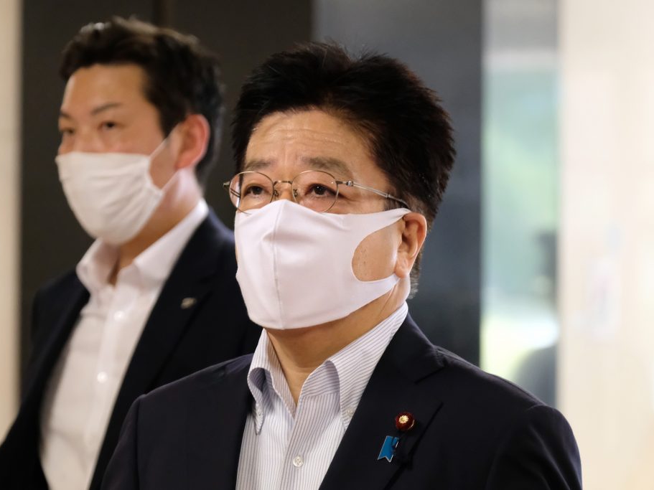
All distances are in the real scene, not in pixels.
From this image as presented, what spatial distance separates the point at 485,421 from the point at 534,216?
120 inches

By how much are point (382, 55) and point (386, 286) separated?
0.43 meters

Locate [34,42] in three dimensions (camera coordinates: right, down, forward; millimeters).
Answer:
(-995, -689, 6160)

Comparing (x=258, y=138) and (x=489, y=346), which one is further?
(x=489, y=346)

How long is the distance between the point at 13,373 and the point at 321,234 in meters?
3.51

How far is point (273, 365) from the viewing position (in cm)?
316

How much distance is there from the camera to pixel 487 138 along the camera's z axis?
5.61m

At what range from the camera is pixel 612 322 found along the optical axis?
19.6ft

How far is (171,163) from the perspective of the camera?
5078mm

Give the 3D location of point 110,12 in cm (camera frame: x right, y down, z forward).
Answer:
(-71, -76, 590)

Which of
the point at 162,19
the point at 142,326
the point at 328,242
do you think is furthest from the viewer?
the point at 162,19

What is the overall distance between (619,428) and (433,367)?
124 inches

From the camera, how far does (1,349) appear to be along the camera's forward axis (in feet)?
20.9

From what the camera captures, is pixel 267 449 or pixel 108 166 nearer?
pixel 267 449

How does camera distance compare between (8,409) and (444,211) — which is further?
(8,409)

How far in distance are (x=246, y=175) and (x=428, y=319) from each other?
2292mm

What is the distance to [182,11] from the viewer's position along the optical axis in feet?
18.5

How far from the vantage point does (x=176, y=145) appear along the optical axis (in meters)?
5.10

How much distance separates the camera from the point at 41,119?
20.2 ft

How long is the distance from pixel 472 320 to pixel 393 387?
2.51 meters

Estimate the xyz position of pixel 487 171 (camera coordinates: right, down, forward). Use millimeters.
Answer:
(499, -229, 5613)

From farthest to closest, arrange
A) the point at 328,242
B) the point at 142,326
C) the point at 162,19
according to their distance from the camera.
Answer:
the point at 162,19 → the point at 142,326 → the point at 328,242

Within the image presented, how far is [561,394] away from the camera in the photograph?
5.91 meters
